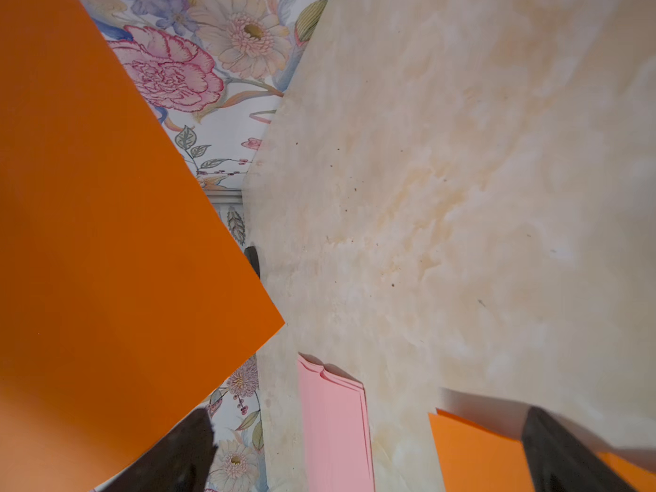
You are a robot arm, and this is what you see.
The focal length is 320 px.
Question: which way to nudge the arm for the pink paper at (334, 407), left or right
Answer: left

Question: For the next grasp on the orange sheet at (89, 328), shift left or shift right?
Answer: left

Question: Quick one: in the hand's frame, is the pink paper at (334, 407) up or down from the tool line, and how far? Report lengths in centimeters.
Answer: down 23.8 cm

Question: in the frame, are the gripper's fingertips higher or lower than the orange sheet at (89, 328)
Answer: lower

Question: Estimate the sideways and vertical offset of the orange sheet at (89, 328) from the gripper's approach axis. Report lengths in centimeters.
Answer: left 15.8 cm; down 2.9 cm

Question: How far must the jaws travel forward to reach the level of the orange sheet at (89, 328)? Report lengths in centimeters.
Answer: approximately 7.8 cm

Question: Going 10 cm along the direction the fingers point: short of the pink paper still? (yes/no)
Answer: yes

